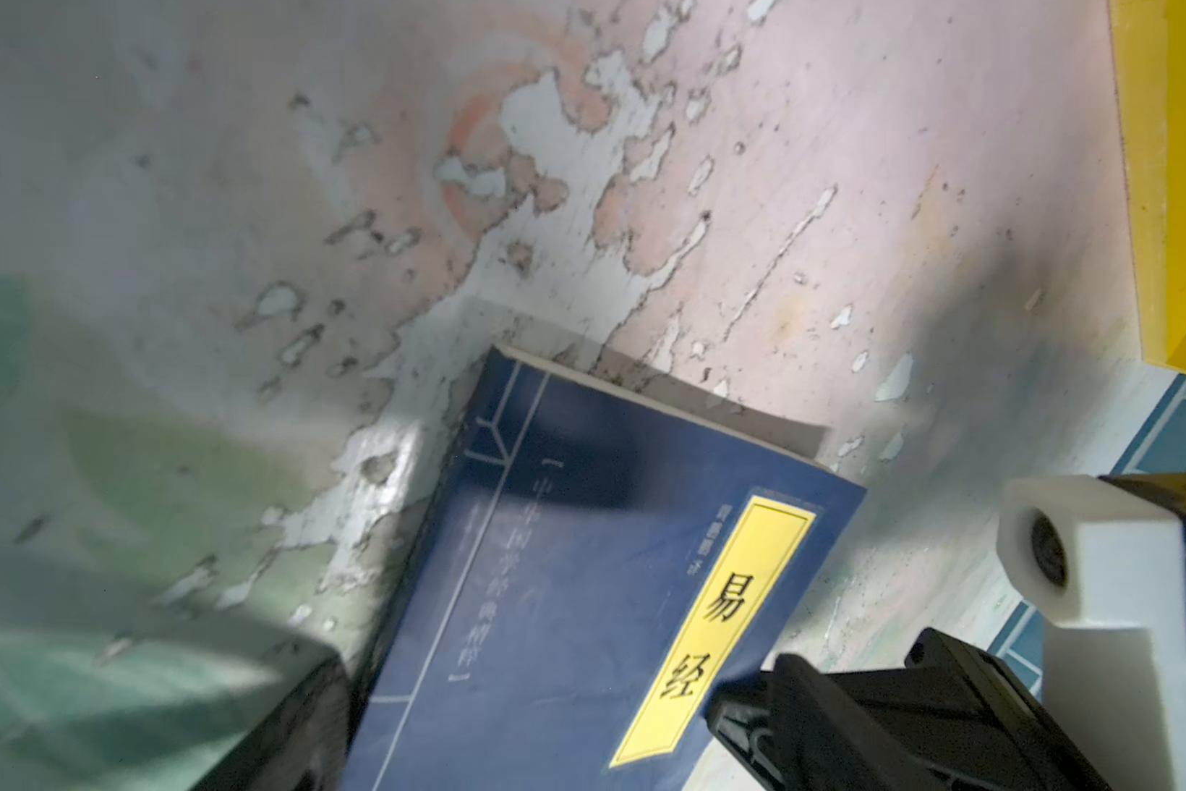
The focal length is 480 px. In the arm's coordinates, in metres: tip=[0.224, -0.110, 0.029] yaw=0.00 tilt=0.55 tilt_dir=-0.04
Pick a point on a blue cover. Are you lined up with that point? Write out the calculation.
Blue cover: at (564, 553)
Going straight down, the gripper lands at: (532, 645)
Gap right in the image ≈ 0.009 m
Gap up in the image ≈ 0.018 m
Image right, in the arm's axes = (cos(yaw), sin(yaw)) = (cos(0.00), sin(0.00)) = (1.000, 0.000)
Image up, in the arm's axes = (-sin(yaw), cos(yaw)) = (0.000, 1.000)
Move = gap right × image right + gap up × image up = 0.009 × (1.000, 0.000) + 0.018 × (0.000, 1.000) = (0.009, 0.018) m
New position = tip + move = (0.224, -0.110) + (0.009, 0.018) = (0.233, -0.092) m
Length of the move = √(0.009² + 0.018²) = 0.02012 m
Lined up (within 0.02 m)? 0.02012 ≥ 0.02, so no
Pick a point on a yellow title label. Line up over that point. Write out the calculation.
Yellow title label: at (771, 527)
Going straight down, the gripper lands at: (532, 645)
Gap right in the image ≈ 0.069 m
Gap up in the image ≈ 0.001 m
Image right, in the arm's axes = (cos(yaw), sin(yaw)) = (cos(0.00), sin(0.00)) = (1.000, 0.000)
Image up, in the arm's axes = (-sin(yaw), cos(yaw)) = (0.000, 1.000)
Move = gap right × image right + gap up × image up = 0.069 × (1.000, 0.000) + 0.001 × (0.000, 1.000) = (0.069, 0.001) m
New position = tip + move = (0.224, -0.110) + (0.069, 0.001) = (0.293, -0.109) m
Length of the move = √(0.069² + 0.001²) = 0.069 m
Lined up before moving (within 0.02 m)? 0.069 ≥ 0.02, so no
